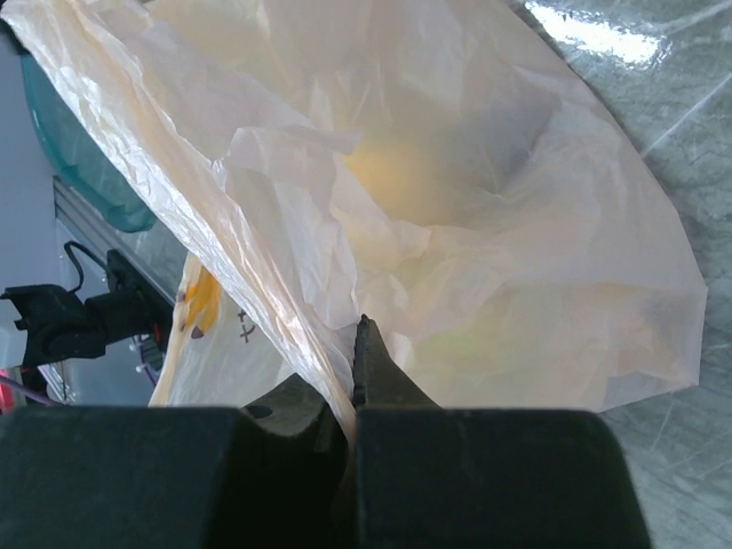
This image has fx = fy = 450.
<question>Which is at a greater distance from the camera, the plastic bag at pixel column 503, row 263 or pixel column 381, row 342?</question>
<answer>the plastic bag at pixel column 503, row 263</answer>
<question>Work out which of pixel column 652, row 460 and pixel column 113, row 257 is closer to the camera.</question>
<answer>pixel column 652, row 460</answer>
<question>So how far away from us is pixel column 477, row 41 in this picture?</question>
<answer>9.3 inches</answer>
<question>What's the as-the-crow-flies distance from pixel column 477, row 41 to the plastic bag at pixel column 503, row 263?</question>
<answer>4.6 inches</answer>
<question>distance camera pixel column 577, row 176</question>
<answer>8.9 inches</answer>
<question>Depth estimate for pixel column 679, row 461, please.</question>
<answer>9.2 inches</answer>
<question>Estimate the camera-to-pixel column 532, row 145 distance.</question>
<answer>9.3 inches</answer>
